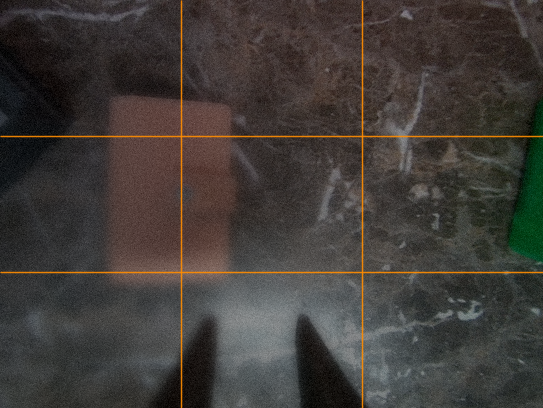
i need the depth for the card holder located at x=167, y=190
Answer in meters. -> 0.131
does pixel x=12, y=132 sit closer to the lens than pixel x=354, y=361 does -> Yes
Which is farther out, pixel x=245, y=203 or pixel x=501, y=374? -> pixel x=501, y=374
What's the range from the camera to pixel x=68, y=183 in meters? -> 0.147
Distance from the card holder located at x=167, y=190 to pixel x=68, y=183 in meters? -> 0.081
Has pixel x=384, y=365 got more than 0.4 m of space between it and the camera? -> No
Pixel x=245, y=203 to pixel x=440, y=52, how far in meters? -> 0.179
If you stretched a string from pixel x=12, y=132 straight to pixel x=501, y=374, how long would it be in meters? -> 0.375
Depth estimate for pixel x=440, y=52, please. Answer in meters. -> 0.178
